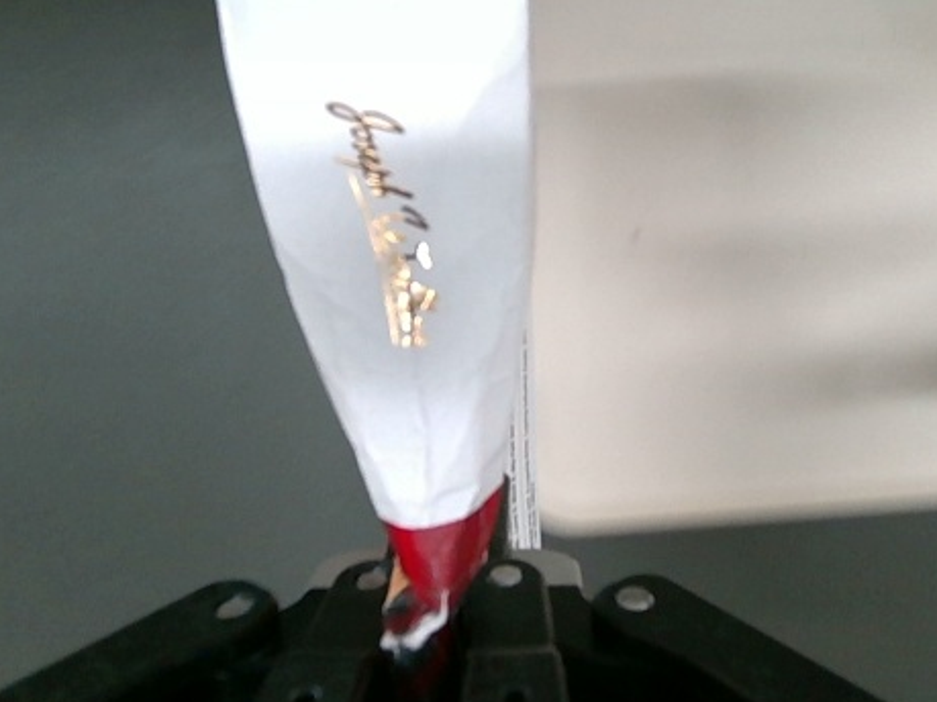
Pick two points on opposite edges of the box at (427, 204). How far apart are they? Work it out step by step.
Physical size: about 3.4 cm
Edge pixels: (268, 226), (531, 190)
Size in pixels = sqrt((531 - 268)^2 + (226 - 190)^2) = 265 px
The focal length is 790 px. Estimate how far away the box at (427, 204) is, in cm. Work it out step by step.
Distance from the camera = focal length * physical size / size in pixels = 790 * 3.4 / 265 = 10.1 cm
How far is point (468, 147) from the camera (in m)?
0.099
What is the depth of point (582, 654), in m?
0.106
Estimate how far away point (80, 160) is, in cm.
35.7
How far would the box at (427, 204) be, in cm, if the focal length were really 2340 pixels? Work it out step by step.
Distance from the camera = focal length * physical size / size in pixels = 2340 * 3.4 / 265 = 30.0 cm
